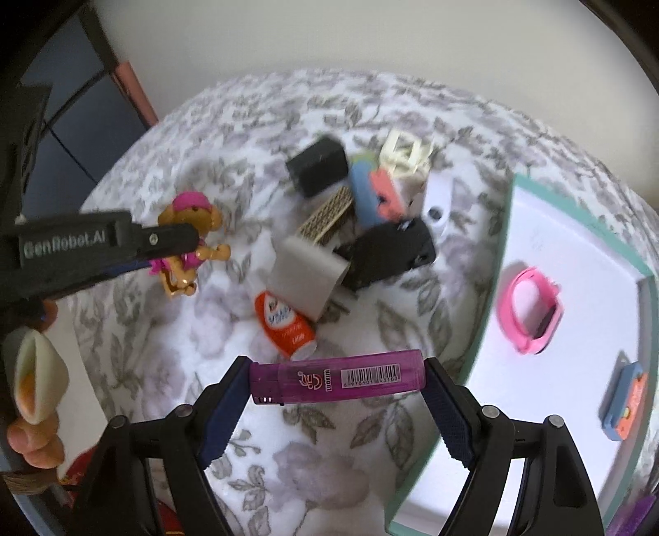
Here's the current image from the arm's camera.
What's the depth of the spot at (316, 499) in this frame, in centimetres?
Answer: It's about 12.6 centimetres away.
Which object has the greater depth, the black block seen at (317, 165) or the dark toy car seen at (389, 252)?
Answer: The black block is further away.
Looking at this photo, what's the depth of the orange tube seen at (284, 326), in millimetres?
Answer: The depth is 157 millimetres.
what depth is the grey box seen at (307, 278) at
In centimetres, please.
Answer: That's 15.4 centimetres.
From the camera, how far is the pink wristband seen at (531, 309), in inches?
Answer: It's 5.9 inches away.
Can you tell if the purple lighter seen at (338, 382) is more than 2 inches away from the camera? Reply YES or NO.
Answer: YES
